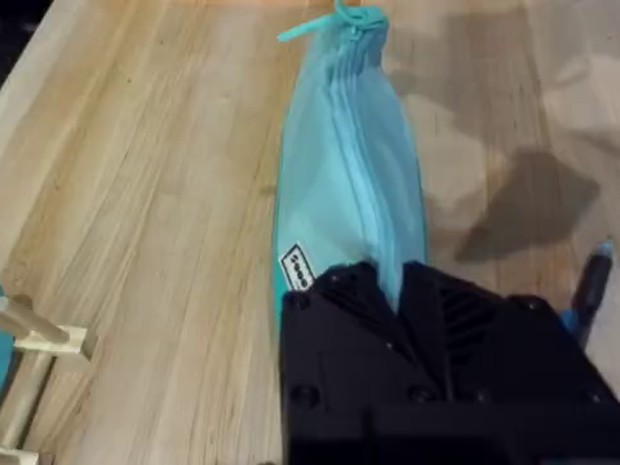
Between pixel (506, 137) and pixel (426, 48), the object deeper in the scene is pixel (426, 48).
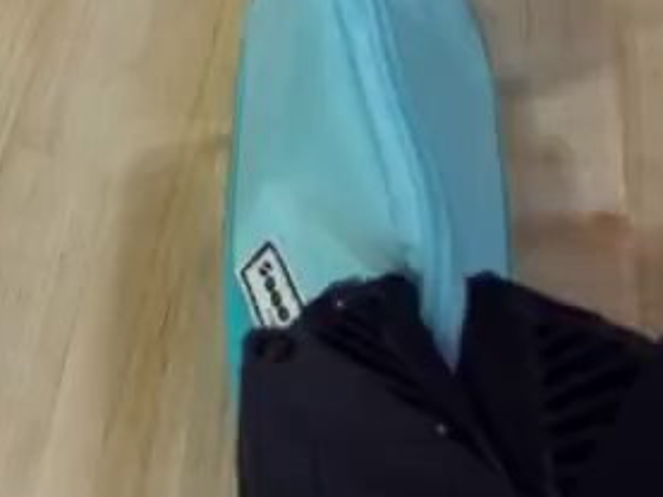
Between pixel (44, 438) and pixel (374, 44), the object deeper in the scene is pixel (44, 438).
